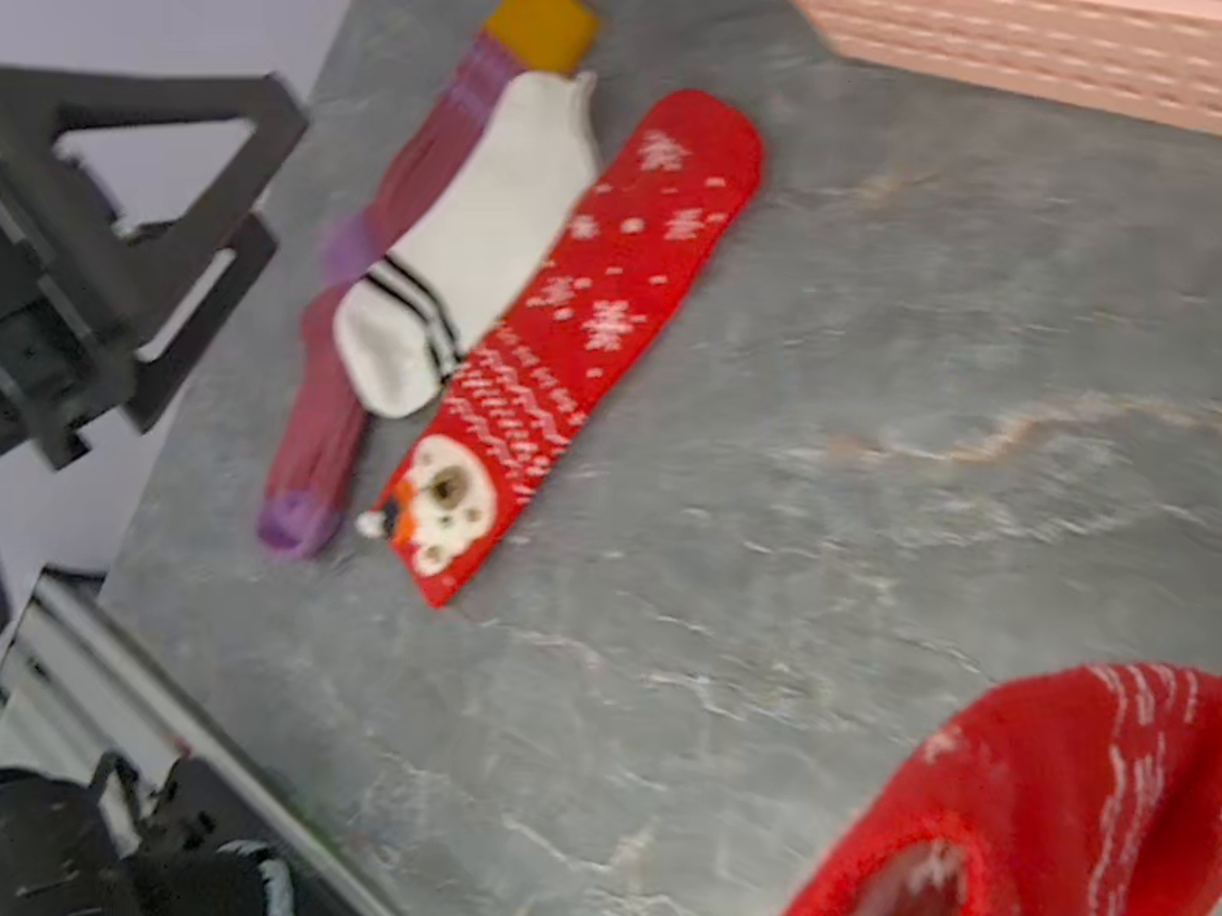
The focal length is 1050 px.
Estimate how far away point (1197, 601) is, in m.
0.316
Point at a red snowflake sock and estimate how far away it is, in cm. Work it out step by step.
Location: (548, 362)
Endpoints: (409, 564), (731, 109)
Span in pixels = sqrt((731 - 409)^2 + (564 - 109)^2) = 557 px
True span: about 23.8 cm
Distance from the camera = focal length * true span / span in pixels = 1050 * 23.8 / 557 = 44.9 cm
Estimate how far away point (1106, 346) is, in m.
0.349
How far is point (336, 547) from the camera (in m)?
0.527
